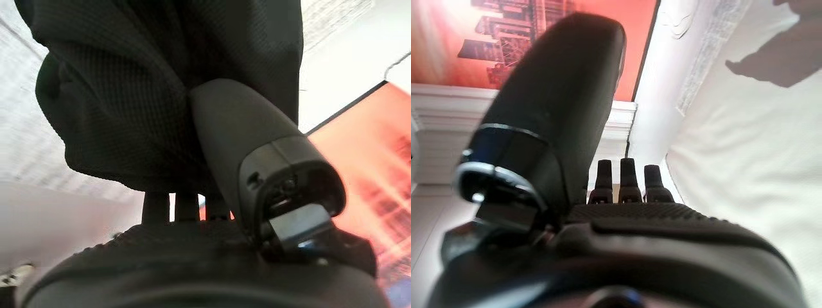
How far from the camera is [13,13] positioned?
54.8 cm
